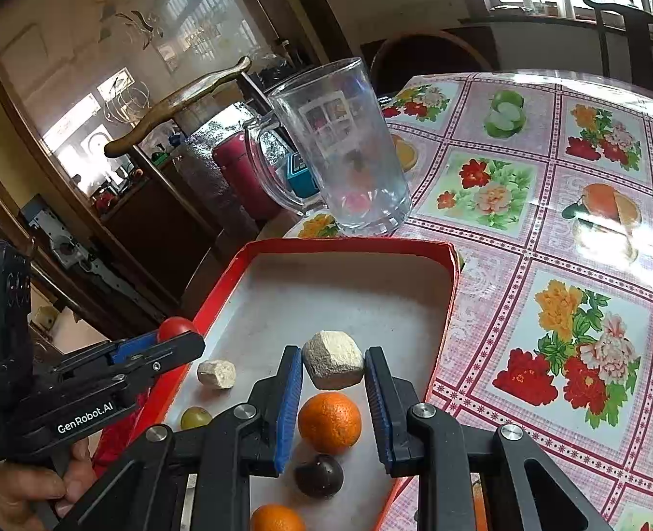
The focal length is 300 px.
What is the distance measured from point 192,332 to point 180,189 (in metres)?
0.55

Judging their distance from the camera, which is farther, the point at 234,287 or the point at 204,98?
the point at 204,98

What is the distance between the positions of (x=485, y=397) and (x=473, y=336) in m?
0.04

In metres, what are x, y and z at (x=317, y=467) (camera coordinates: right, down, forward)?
(-0.005, 0.107, 0.132)

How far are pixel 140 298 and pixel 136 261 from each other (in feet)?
0.52

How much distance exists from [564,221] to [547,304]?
8.6 cm

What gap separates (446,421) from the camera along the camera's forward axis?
71 millimetres

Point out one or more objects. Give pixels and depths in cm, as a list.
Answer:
- dark plum (319, 476): 12.9 cm
- tray (348, 245): 24.1 cm

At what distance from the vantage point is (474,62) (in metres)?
1.07

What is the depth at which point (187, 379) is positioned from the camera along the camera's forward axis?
0.769ft

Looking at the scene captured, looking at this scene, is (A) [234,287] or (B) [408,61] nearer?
(A) [234,287]

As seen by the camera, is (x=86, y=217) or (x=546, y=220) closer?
(x=546, y=220)

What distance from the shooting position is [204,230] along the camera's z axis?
25.16 inches

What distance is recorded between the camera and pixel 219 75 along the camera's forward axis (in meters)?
0.62

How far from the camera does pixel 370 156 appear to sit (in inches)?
8.94

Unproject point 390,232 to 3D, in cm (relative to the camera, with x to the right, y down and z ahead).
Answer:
(5.8, -3.0, 26.6)

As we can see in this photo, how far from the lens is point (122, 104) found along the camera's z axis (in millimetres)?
2800

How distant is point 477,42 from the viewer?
997 mm
